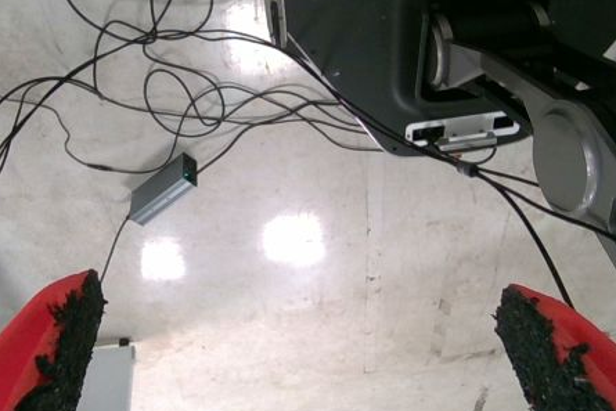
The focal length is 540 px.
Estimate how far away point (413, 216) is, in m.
1.671
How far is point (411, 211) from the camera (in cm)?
165.5
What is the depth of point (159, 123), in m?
1.369
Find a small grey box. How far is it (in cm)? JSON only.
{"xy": [176, 177], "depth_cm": 136.7}
